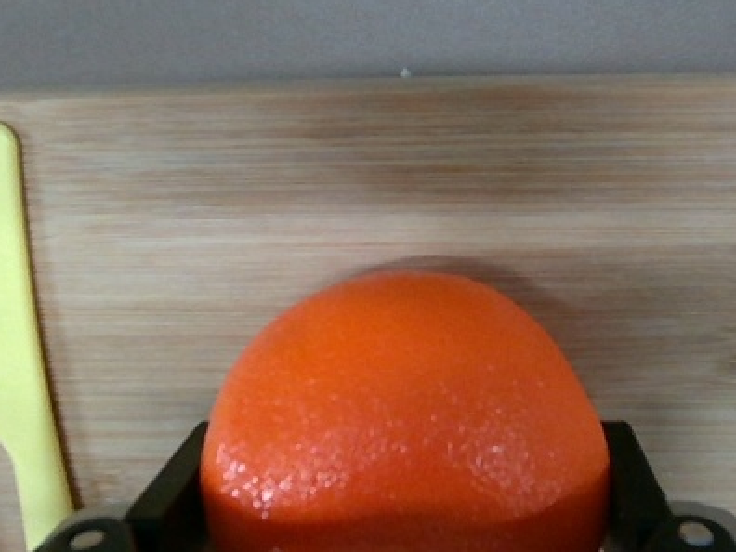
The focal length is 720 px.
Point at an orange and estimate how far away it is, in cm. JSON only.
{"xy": [406, 450], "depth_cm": 11.4}
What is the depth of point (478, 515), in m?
0.113
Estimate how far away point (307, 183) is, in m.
0.159
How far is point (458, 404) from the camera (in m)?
0.118
